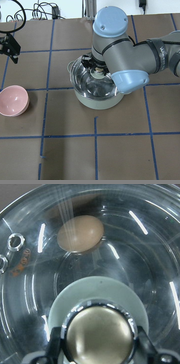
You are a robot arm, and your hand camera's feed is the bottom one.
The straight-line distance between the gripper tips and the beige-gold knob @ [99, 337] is 1.0 in.
